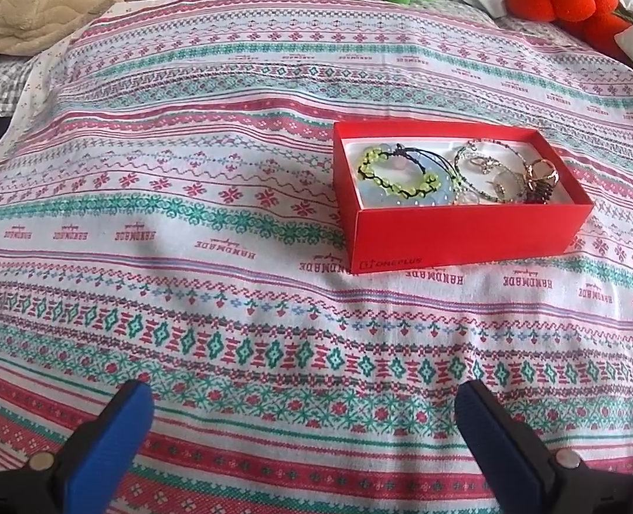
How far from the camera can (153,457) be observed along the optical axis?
0.147 m

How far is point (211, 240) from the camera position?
23.7 centimetres

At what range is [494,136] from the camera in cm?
25.5

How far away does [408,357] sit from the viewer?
0.649ft

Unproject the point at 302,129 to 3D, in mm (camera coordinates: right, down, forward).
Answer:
(-12, -117, 315)

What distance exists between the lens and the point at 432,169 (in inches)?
9.28

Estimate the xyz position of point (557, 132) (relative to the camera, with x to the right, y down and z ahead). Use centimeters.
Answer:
(27.9, -14.9, 33.3)

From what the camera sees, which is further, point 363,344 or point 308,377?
point 363,344

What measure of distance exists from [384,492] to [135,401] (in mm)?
123

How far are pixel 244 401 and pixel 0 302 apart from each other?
224mm

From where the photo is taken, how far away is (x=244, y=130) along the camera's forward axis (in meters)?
0.298

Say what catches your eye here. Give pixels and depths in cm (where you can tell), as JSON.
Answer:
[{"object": "red box", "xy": [464, 233], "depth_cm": 20.9}, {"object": "green beaded bracelet", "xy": [397, 172]}, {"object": "patterned bedspread", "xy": [230, 277], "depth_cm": 21.8}]

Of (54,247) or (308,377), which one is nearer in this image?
(308,377)

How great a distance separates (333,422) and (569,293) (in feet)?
0.639

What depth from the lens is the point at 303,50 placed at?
0.411 m

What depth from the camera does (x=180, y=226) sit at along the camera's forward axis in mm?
236

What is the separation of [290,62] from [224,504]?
412 mm

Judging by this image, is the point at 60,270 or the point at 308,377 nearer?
the point at 308,377
